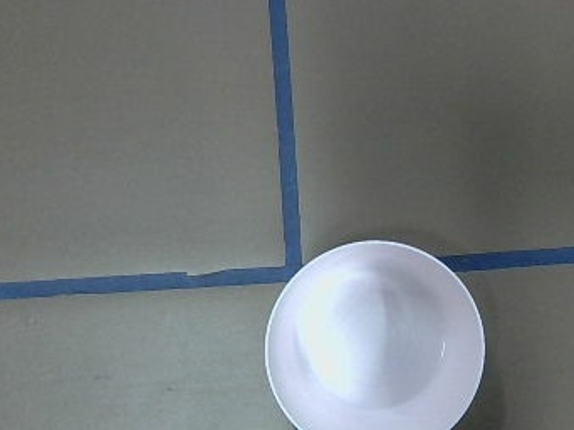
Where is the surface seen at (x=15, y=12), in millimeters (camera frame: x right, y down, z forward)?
(-157, -118, 482)

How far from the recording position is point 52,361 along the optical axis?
477 millimetres

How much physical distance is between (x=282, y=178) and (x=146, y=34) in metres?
0.12

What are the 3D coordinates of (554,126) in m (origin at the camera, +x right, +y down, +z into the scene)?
(0.158, -0.052, 0.451)

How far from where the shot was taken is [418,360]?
45.3 cm

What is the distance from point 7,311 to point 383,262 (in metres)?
0.23

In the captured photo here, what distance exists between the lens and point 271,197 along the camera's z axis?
46.6 centimetres

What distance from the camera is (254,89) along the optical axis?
0.47m

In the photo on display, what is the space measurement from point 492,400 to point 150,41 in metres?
0.29

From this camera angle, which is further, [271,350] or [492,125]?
[492,125]

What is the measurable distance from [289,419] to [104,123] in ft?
0.67

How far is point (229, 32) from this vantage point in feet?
1.54

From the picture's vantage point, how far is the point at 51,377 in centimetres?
47.7

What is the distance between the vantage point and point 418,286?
44.1 cm

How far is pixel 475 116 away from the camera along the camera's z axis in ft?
1.49

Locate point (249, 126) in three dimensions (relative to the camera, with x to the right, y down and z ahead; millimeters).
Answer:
(-22, -52, 468)

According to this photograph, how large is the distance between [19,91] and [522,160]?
299 millimetres

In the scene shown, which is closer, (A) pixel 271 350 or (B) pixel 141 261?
(A) pixel 271 350

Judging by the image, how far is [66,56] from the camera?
18.86 inches

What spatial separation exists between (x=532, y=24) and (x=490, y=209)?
111mm

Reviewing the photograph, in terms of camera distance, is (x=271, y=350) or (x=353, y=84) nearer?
(x=271, y=350)
